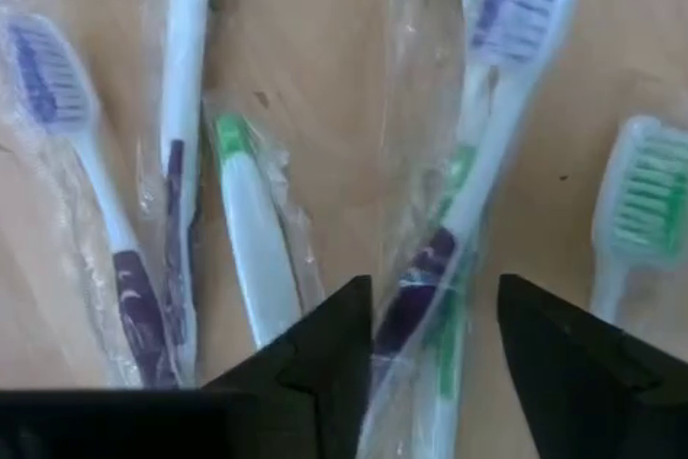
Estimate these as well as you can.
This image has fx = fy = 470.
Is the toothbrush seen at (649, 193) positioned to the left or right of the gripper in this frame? Right.
